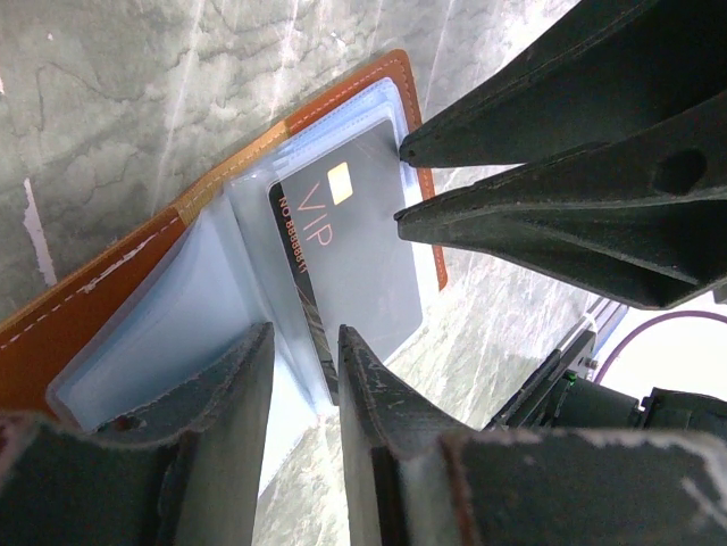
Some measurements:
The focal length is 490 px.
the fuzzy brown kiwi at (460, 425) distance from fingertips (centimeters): Not in frame
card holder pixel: (3, 369)
